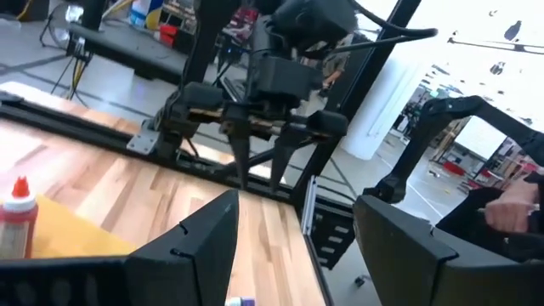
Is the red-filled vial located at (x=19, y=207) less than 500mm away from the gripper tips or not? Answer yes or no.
yes
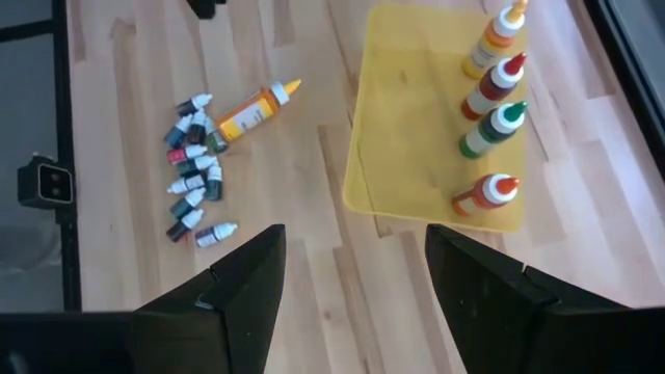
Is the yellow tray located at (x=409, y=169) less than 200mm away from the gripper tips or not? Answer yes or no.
no
